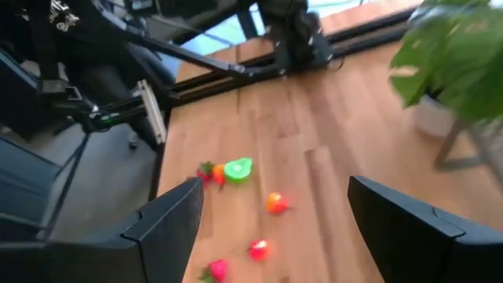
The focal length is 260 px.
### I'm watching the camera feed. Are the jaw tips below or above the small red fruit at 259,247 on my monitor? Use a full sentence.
The jaw tips appear above the small red fruit at 259,247 in the picture.

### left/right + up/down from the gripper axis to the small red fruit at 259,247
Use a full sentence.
The gripper should go 0.6 cm to the left and 23.1 cm down.

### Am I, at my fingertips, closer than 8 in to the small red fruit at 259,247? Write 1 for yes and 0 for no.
0

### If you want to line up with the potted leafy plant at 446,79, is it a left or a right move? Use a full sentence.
Relative to the gripper, the potted leafy plant at 446,79 is on the right.

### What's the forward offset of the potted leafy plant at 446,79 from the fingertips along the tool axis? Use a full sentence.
Along the gripper's pointing direction, the potted leafy plant at 446,79 lies ahead of the fingertips by 17.6 cm.

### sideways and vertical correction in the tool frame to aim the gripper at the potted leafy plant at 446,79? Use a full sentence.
The gripper should go 18.9 cm to the right and 2.4 cm up.

